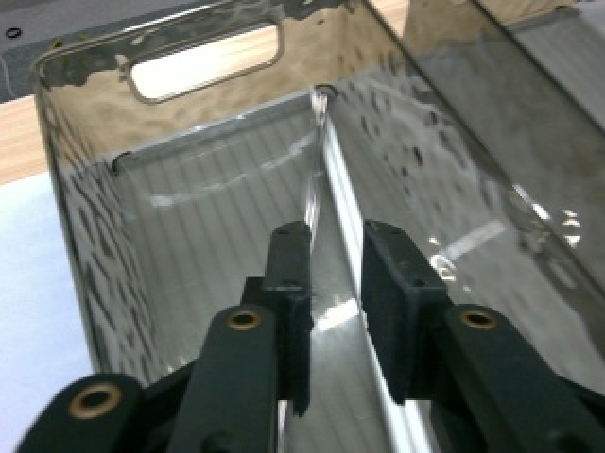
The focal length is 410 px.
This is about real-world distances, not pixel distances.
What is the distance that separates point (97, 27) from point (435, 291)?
157.1 cm

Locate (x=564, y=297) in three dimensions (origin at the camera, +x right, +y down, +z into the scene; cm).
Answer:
(9.3, 2.5, 14.5)

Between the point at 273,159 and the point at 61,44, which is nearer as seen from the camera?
the point at 273,159

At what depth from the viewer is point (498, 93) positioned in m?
0.202

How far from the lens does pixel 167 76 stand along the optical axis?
0.224m

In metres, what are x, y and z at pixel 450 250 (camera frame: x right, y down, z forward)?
(0.074, 0.012, 0.205)

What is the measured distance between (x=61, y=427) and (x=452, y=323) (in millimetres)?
59

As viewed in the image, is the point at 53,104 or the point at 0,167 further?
the point at 0,167

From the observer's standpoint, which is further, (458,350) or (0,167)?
(0,167)

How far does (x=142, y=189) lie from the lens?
0.236 meters

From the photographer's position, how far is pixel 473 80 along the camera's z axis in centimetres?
21.7

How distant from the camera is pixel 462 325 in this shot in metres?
0.069

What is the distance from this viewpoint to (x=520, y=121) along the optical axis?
19.5 centimetres

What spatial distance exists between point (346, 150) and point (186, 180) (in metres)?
0.096

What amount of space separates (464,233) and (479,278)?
0.073 ft

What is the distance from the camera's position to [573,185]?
0.177 metres

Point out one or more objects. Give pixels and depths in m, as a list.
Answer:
- flat silver chopstick (348, 214): 0.224 m

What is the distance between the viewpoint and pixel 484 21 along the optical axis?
19.3 centimetres
